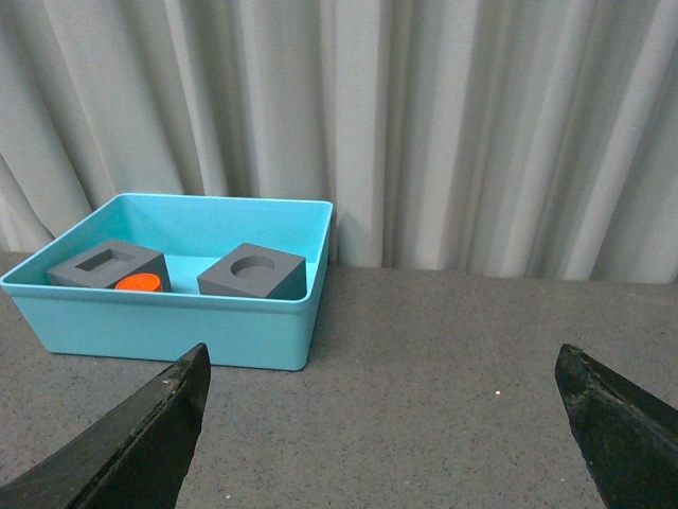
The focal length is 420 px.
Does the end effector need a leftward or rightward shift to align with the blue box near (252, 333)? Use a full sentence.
Measured against the claw, the blue box near (252, 333) lies left.
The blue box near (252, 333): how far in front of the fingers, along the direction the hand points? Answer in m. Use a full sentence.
Looking down the gripper's axis, the fingertips are behind the blue box near (252, 333) by 0.253 m.
